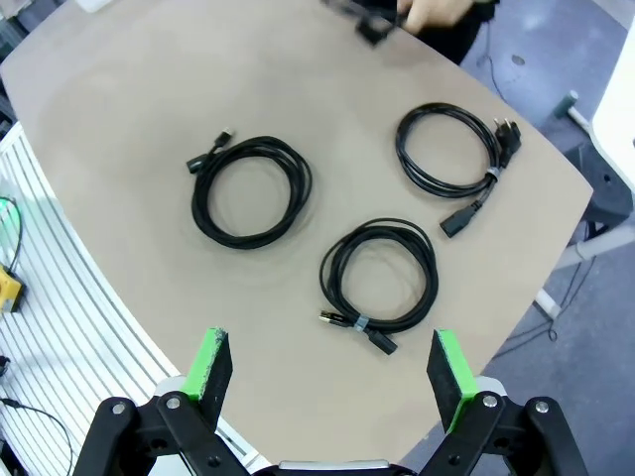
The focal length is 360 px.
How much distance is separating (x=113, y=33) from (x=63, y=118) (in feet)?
0.696

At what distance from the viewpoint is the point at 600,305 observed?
1242 mm

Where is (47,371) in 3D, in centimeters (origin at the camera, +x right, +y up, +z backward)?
(-54.9, -25.6, -53.6)

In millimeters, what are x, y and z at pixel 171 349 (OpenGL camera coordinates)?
(-185, -131, -406)

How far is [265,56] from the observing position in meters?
0.507

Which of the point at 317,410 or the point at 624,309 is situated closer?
the point at 317,410

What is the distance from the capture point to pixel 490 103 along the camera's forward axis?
1.570 feet

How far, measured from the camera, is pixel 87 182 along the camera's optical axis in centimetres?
46.5

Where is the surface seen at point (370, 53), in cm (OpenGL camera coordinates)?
(8.1, 30.3, -50.3)

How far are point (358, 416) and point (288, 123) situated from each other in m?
0.391

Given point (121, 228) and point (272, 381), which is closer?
point (272, 381)

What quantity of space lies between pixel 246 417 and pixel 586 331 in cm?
152.5

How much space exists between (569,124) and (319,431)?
1.909m

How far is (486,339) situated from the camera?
39.9cm

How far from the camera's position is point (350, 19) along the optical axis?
0.523m

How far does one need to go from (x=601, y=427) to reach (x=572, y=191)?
4.844 ft

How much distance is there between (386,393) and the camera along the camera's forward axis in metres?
0.388

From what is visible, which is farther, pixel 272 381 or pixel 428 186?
pixel 428 186

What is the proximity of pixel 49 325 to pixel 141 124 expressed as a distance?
0.447 m

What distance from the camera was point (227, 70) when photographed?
0.502 m

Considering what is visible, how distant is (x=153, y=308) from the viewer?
0.418 meters

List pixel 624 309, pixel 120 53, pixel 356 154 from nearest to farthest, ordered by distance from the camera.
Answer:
pixel 356 154 < pixel 120 53 < pixel 624 309

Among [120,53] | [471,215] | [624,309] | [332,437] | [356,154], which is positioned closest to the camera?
[332,437]
